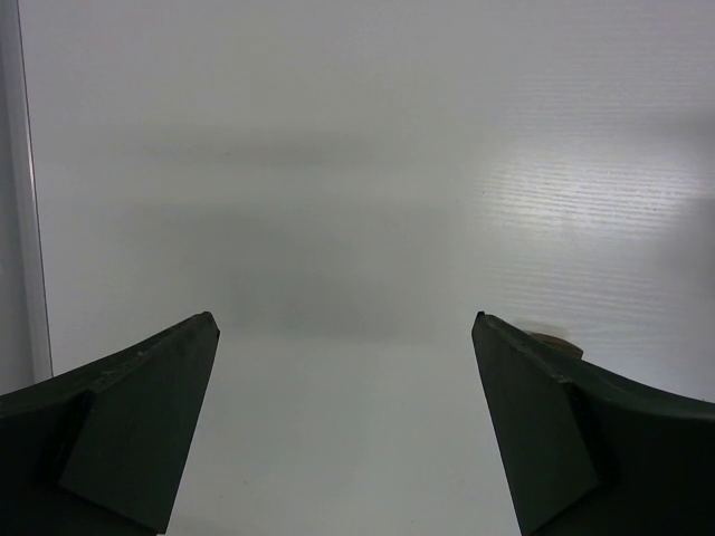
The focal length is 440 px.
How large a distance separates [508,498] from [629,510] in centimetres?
28.8

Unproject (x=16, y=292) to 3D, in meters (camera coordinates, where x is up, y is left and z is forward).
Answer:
(-0.021, 0.307, 0.384)

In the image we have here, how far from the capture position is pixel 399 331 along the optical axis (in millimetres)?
307

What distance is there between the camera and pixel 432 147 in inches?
11.10

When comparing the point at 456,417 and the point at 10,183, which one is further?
the point at 10,183

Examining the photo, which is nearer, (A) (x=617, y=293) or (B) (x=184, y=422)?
(B) (x=184, y=422)

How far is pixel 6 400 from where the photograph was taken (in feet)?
0.255

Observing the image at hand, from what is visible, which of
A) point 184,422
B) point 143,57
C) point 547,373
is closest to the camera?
point 547,373

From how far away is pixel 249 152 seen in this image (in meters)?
0.302

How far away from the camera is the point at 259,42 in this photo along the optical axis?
0.946ft

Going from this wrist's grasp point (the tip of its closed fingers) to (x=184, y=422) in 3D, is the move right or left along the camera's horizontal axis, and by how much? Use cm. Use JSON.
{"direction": "left", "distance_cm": 4.3}

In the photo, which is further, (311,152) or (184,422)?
(311,152)

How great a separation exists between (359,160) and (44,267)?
0.267m

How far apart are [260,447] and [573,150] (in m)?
0.308

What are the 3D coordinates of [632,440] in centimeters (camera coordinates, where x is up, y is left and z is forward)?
(-2.4, -3.8, 6.1)

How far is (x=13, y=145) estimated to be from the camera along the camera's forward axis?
33.3 centimetres

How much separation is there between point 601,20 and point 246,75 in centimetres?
22.3

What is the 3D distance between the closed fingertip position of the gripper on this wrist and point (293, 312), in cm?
17.4

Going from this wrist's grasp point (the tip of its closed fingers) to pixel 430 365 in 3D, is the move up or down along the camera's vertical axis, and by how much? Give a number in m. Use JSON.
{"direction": "down", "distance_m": 0.050}

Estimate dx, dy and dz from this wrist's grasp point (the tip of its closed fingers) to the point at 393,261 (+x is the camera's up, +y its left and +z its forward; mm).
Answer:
(23, -29, 150)

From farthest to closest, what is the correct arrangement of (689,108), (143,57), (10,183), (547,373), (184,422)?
1. (10,183)
2. (143,57)
3. (689,108)
4. (184,422)
5. (547,373)

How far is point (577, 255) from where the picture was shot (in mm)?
279

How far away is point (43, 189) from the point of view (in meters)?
0.334

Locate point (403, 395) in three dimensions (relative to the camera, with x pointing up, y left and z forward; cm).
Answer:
(-9.1, -3.0, 31.4)

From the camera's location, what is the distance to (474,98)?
0.273m

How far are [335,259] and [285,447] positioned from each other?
0.154 metres

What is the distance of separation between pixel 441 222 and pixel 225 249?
0.155 metres
